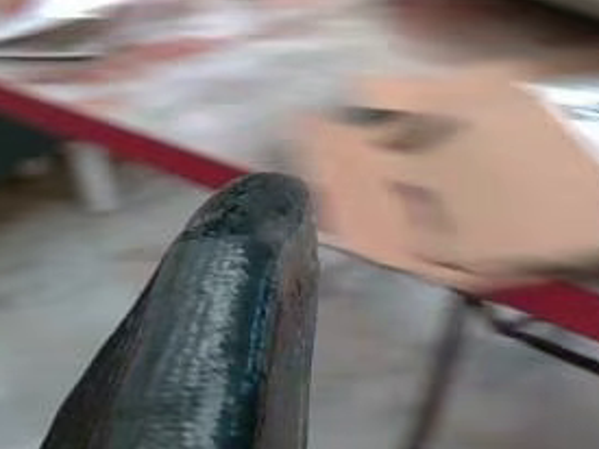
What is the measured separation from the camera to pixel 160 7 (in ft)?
1.643

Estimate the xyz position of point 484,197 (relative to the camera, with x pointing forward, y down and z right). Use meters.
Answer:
(0.271, -0.009, 0.057)

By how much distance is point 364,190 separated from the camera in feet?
0.951

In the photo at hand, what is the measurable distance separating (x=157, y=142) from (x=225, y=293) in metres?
0.305

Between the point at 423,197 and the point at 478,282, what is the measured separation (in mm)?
41

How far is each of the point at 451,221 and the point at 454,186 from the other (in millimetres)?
20

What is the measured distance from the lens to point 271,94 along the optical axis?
1.269 ft

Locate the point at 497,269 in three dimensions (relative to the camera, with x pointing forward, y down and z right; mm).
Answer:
(245, 13, 56)

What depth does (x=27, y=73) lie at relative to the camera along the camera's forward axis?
445mm

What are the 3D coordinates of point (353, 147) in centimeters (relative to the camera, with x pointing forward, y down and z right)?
(31.7, -2.8, 2.0)

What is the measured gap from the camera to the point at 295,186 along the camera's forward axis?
0.286ft

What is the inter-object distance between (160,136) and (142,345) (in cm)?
30.6

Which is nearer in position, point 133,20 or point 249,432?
point 249,432

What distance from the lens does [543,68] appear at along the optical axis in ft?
1.152

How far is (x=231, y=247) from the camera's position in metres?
0.073

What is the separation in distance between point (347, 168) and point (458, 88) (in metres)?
0.070

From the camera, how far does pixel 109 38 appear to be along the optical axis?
47.1 centimetres

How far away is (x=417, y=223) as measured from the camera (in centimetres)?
26.7

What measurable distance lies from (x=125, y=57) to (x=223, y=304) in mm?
396
